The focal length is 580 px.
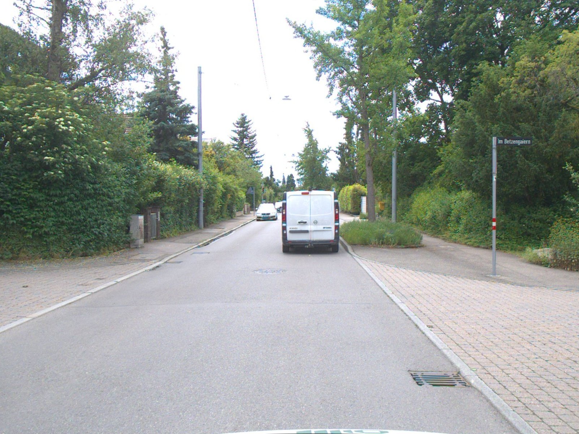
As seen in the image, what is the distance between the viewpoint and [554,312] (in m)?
9.09

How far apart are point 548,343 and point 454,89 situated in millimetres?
30066

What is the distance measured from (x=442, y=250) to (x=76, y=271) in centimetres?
1121

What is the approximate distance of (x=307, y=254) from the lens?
59.4 feet

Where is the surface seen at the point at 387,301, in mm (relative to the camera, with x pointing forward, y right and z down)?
(9745, 1641, 1345)

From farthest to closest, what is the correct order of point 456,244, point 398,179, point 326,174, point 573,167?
point 326,174, point 398,179, point 456,244, point 573,167

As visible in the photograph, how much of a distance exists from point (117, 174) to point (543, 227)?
572 inches

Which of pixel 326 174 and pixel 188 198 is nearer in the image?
pixel 188 198

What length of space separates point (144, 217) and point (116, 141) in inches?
188

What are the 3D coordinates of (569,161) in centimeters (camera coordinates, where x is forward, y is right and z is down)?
(2028, 991, -188)

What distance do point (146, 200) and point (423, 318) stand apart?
17201 mm

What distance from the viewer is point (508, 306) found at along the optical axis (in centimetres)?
976

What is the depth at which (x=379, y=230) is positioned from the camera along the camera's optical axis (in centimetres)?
1984

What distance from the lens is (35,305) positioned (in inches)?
388

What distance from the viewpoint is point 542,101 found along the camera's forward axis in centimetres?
1891

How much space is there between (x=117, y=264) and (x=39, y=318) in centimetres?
735

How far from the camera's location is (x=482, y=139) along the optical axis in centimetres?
1997

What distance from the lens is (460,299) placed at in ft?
33.4

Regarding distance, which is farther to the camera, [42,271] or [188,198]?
[188,198]

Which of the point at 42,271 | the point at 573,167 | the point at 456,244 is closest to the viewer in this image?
the point at 42,271

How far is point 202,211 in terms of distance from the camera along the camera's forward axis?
1368 inches

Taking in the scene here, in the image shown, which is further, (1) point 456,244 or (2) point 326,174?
(2) point 326,174

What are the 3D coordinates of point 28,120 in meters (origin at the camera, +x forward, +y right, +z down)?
(15.32, -6.71, -2.37)
